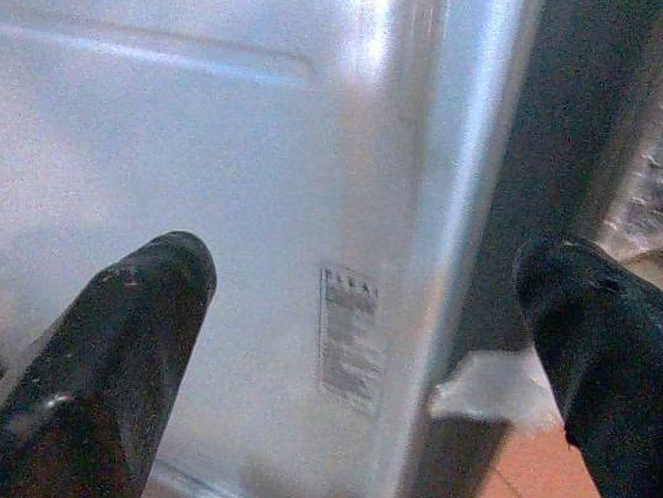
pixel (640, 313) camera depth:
7 cm.
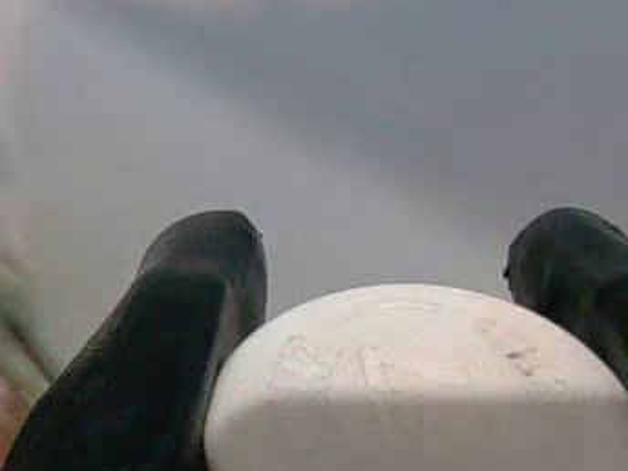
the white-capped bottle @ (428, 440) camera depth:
6 cm.
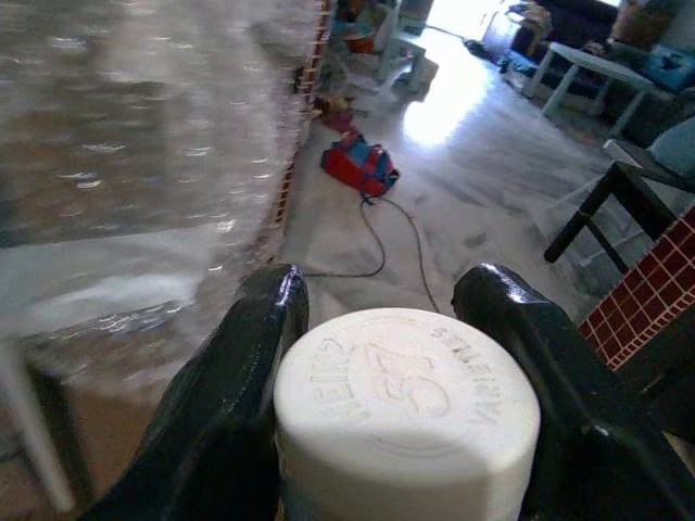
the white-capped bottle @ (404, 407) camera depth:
6 cm.
